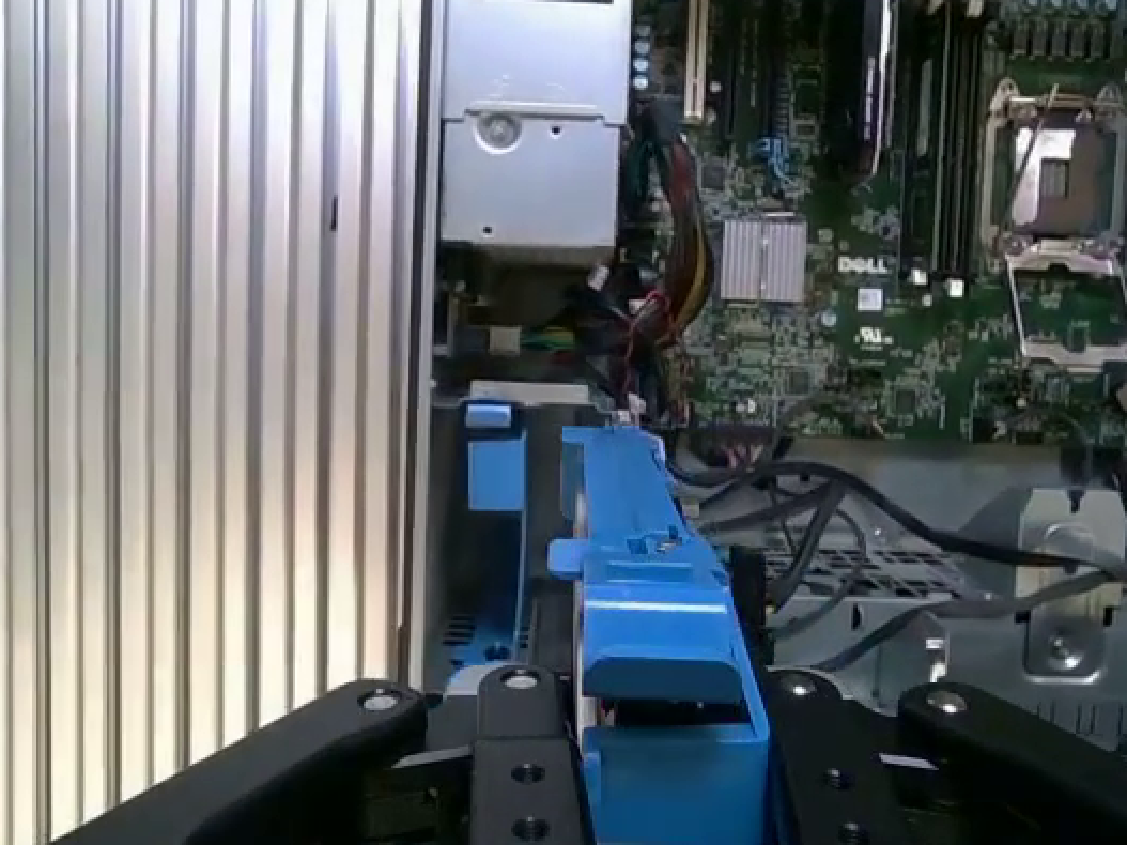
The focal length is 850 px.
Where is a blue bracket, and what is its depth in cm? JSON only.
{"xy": [687, 784], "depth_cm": 10.1}
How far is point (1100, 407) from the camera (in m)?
0.467
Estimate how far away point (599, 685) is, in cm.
10.4
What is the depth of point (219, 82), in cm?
48.2
